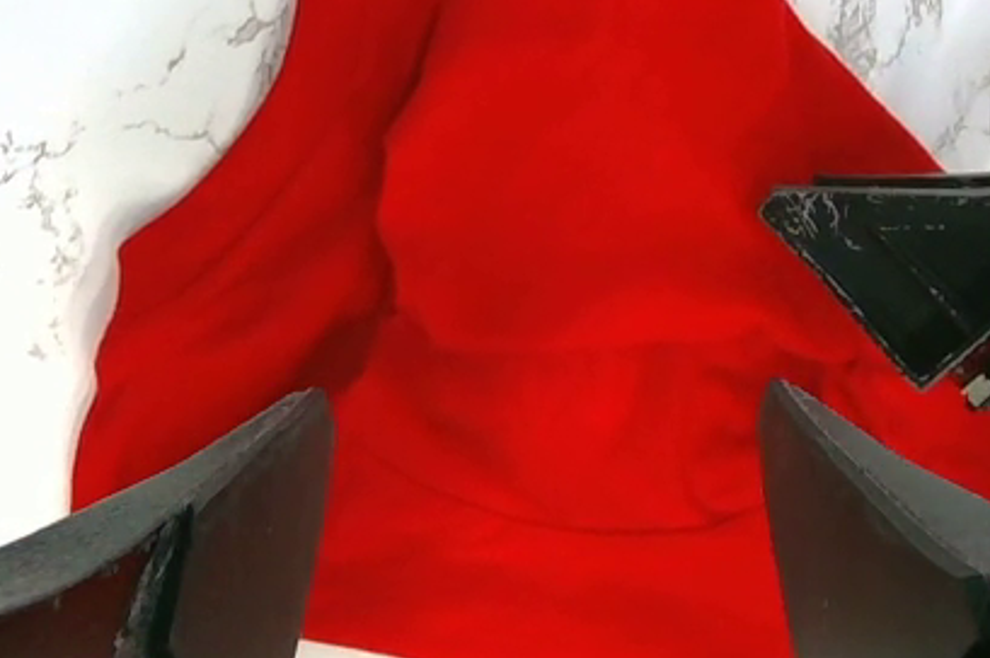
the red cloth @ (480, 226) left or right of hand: left
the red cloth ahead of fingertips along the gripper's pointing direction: 110 millimetres
